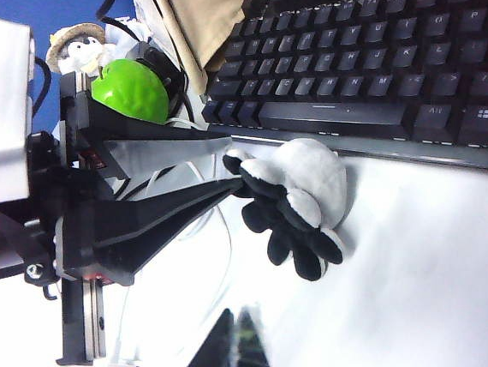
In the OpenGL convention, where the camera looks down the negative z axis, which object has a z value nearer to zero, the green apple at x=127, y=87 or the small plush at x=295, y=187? the small plush
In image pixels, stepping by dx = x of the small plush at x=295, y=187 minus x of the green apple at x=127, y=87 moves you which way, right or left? right
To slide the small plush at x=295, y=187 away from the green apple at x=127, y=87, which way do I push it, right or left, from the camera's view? right
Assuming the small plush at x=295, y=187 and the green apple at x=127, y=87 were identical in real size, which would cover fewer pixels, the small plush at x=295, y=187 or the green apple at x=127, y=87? the green apple
